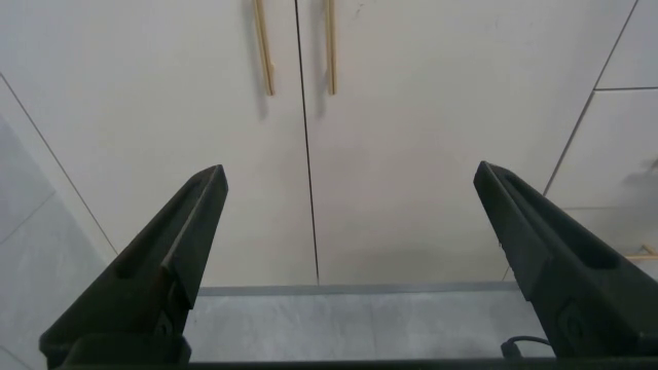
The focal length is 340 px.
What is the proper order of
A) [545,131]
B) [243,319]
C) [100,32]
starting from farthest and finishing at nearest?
1. [243,319]
2. [545,131]
3. [100,32]

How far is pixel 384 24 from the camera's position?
1.310ft

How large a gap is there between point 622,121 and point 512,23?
0.25 metres

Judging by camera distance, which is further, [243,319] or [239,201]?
[243,319]

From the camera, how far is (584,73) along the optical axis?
1.440ft

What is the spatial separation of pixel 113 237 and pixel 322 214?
40.2 cm

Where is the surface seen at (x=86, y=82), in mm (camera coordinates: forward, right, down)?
(444, -318, -143)

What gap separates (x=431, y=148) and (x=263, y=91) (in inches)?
10.31

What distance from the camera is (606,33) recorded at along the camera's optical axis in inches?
16.08

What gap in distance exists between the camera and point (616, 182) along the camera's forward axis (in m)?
0.56

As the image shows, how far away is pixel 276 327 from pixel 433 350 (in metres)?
0.35

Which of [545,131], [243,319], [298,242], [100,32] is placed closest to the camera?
[100,32]

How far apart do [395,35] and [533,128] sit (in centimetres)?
25.9

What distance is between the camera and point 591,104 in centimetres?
46.7

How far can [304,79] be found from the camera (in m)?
0.44

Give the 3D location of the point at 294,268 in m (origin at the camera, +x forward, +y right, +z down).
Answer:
(0.692, -0.062, 0.164)

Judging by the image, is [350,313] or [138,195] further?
[350,313]

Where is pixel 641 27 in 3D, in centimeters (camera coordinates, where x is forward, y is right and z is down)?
(40.5, 39.2, -20.0)

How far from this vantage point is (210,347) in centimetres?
72.8

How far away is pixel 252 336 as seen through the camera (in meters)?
0.74

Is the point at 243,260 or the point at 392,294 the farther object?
the point at 392,294

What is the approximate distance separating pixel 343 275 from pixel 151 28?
0.55 m

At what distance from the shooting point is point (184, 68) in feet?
1.42
